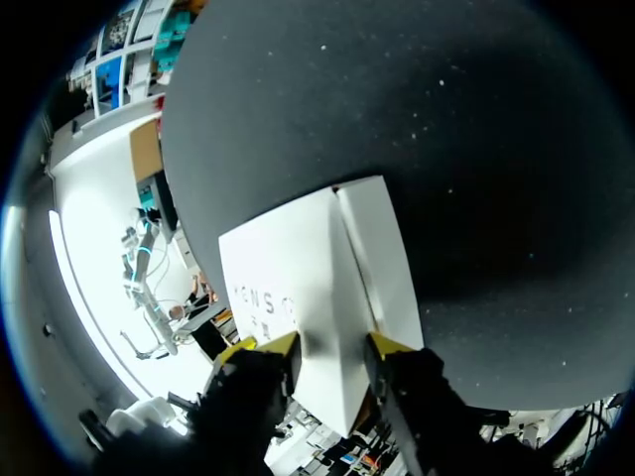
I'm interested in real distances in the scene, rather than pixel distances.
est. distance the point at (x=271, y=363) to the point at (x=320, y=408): 8.0 cm
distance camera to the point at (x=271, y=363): 7.0 cm
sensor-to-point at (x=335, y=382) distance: 9.8 cm
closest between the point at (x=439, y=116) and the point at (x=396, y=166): the point at (x=439, y=116)
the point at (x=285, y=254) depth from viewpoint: 12.0 cm
